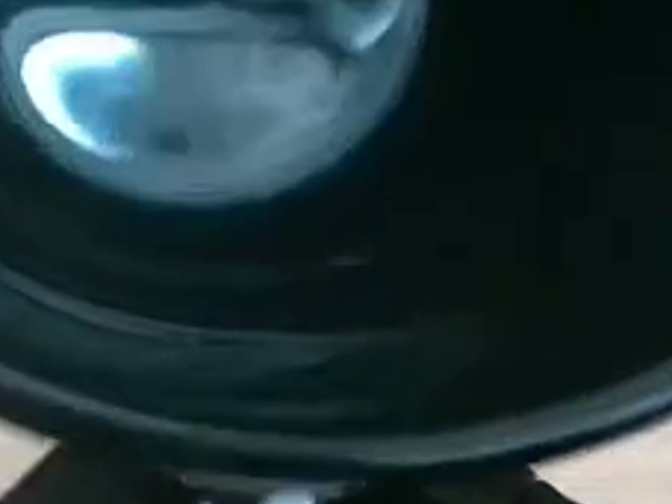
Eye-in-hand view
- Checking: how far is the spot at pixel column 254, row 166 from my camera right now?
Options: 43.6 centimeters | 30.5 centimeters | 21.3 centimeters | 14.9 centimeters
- 14.9 centimeters
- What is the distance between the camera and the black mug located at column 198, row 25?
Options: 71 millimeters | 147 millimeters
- 147 millimeters
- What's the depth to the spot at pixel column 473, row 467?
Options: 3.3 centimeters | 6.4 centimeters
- 6.4 centimeters
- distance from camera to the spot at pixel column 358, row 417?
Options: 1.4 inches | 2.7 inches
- 2.7 inches
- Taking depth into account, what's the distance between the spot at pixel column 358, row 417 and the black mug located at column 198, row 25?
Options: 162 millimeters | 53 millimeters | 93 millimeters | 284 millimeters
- 93 millimeters
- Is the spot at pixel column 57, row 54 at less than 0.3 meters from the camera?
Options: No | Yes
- Yes
